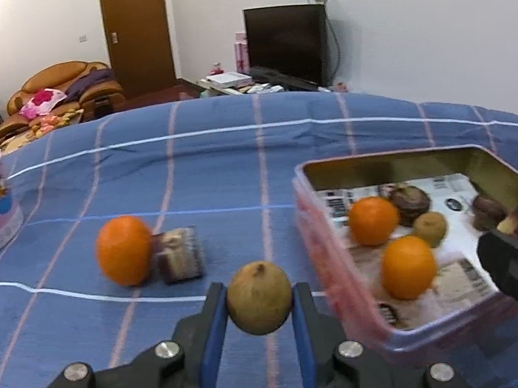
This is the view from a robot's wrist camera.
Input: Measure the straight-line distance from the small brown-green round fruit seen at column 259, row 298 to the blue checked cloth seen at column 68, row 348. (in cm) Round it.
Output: 14
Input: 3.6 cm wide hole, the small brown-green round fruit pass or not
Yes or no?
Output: Yes.
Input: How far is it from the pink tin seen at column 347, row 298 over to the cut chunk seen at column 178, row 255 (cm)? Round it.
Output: 10
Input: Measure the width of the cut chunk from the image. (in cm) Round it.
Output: 3
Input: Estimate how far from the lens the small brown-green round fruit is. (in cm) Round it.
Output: 11
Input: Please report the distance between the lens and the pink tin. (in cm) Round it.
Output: 14
